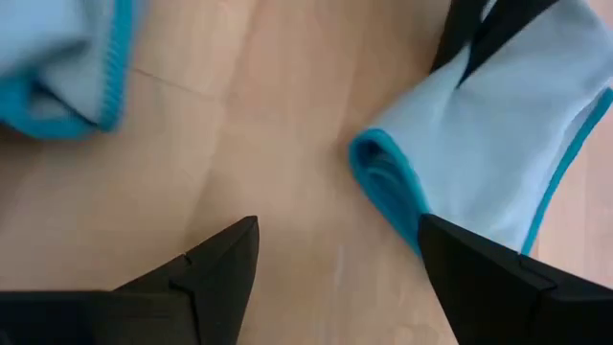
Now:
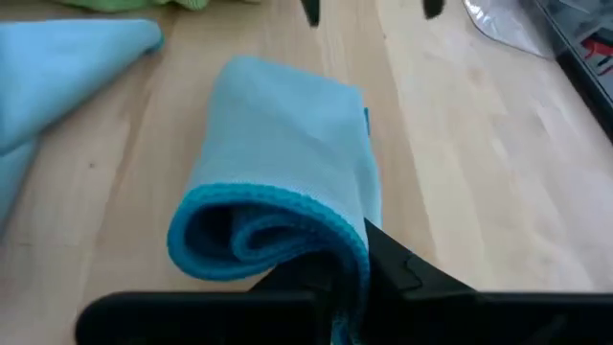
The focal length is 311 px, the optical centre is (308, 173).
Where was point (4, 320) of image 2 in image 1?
[135, 163]
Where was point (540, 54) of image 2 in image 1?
out of view
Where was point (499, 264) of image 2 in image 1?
[588, 238]
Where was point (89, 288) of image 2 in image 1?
[217, 153]
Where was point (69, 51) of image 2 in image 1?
out of view
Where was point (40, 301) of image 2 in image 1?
[169, 152]
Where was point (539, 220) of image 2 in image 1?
out of view
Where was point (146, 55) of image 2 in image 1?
out of view
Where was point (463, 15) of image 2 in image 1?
out of view
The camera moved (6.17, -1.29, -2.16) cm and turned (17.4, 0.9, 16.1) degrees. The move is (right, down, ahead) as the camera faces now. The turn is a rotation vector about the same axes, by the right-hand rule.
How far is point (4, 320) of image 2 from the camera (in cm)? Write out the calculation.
Match in image 1: (135, 163)
Lens distortion: small
Without the rotation = (135, 163) rotated by (-17.4, -0.9, -16.1) degrees = (136, 313)
Shift in x = 136 − 4 = 132 px
Pixels from centre = 136 − 308 = -172 px
Depth = (focal length × move right − pixels from centre × move ahead) / shift = (311 × 6.17 − (-172) × (-2.16)) / 132 = (1918.87 − 371.52) / 132 = 1547.35 / 132 = 11.7 cm
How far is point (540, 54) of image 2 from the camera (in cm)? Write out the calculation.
Match in image 1: out of view, so can't triangulate
Depth by eye ≈ 43.1 cm
